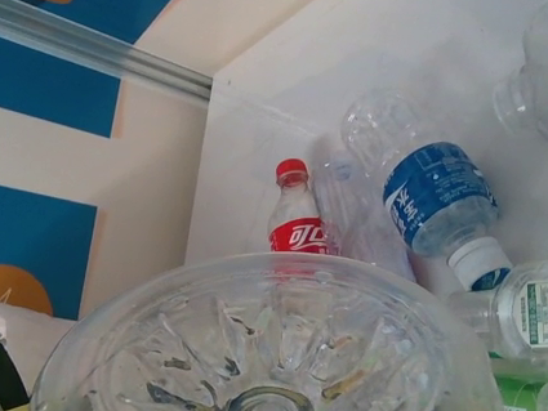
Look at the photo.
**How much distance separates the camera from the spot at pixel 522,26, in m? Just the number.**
0.357

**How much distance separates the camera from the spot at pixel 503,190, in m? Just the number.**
0.338

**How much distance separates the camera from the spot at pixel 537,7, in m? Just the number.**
0.352

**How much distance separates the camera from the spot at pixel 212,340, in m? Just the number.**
0.089

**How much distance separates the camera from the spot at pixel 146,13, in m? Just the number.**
0.683

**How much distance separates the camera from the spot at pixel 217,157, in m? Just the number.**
0.733

